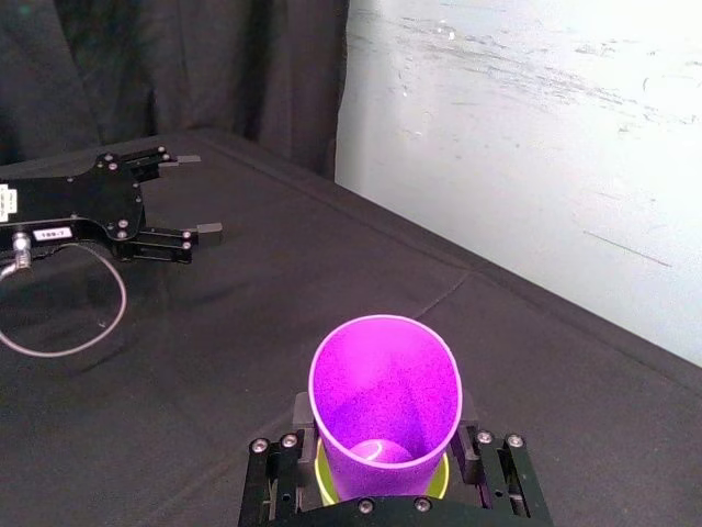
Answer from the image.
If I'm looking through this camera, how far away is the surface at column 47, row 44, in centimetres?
It's 59.6 centimetres away.
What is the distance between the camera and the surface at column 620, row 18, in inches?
Maybe 21.0 inches.
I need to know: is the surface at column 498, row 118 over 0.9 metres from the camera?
no
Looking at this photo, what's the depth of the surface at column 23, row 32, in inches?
It's 22.7 inches away.
